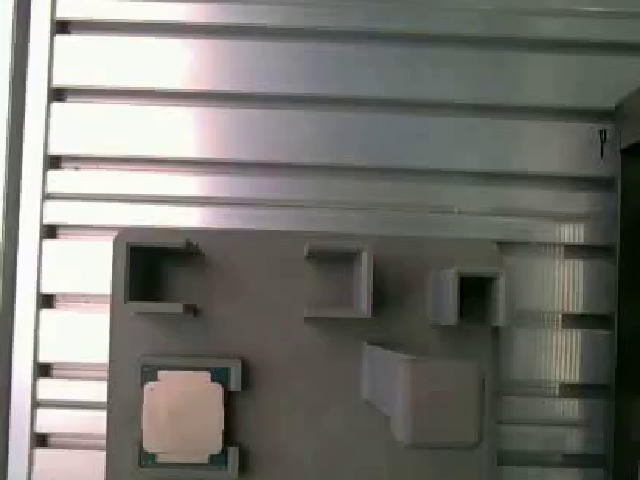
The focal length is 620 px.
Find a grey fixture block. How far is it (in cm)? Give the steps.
Location: (429, 400)
Opposite edges: (419, 448), (424, 358)
Apparent size = √((424 - 419)² + (448 - 358)²) = 90 px
True size ≈ 3.0 cm
Depth = focal length × true size / apparent size = 620 × 3.0 / 90 = 20.7 cm
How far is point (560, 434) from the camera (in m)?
0.350
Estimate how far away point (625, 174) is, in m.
0.337
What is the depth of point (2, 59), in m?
0.355
